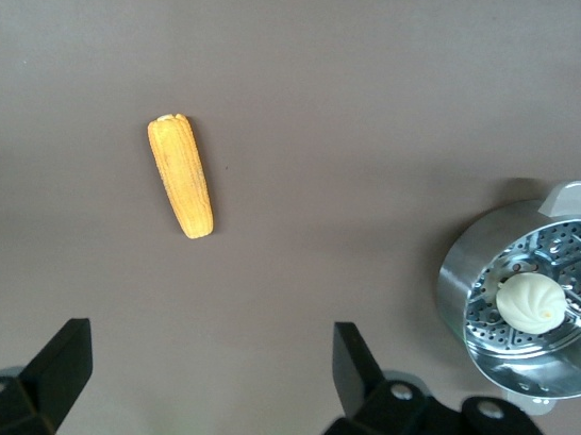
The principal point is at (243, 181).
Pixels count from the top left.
Relative to the gripper's fingertips, what are the x, y and z of the corn? Camera axes x right, y down, z forward; units centimeters.
Answer:
(-7.3, -11.4, 31.3)
